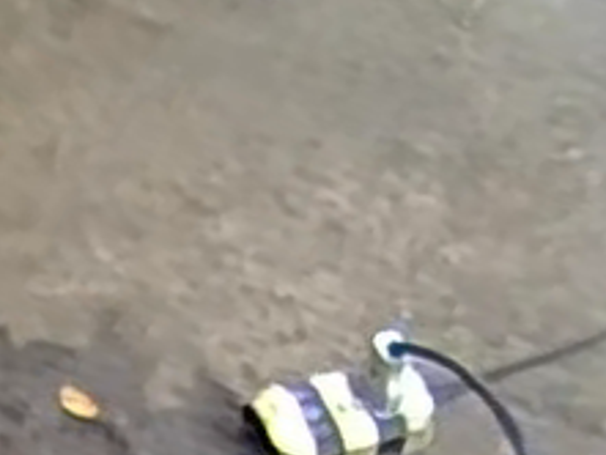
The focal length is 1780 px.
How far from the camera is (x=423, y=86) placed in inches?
43.70

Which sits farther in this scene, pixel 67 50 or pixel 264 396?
pixel 67 50

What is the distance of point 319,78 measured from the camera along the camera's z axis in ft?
3.61

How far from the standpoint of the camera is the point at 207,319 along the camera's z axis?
953 mm

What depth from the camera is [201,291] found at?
966 millimetres

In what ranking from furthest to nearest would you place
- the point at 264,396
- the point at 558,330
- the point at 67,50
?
the point at 67,50 > the point at 558,330 > the point at 264,396

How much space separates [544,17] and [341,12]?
0.13 meters

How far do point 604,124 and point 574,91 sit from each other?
0.03 meters

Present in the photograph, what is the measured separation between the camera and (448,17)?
1.16 m

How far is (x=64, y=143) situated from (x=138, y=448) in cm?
22.0

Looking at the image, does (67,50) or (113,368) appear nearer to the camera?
(113,368)

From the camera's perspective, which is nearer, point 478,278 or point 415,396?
point 415,396

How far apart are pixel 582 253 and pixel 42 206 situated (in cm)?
30.7

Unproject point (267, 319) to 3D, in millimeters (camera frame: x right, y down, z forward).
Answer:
(-19, 49, 958)

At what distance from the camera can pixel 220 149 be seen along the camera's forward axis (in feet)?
3.44

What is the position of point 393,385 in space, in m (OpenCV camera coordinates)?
(0.045, 0.079, 0.899)

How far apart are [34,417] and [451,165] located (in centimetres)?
31.5

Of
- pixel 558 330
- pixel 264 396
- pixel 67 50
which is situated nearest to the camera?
pixel 264 396

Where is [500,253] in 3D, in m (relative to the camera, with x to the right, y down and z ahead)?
(0.112, 0.015, 1.022)

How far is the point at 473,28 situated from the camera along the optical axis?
3.788 ft

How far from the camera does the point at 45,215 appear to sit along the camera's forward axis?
1.00 m

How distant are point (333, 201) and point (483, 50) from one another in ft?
0.59

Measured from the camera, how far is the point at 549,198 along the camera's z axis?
1055 mm
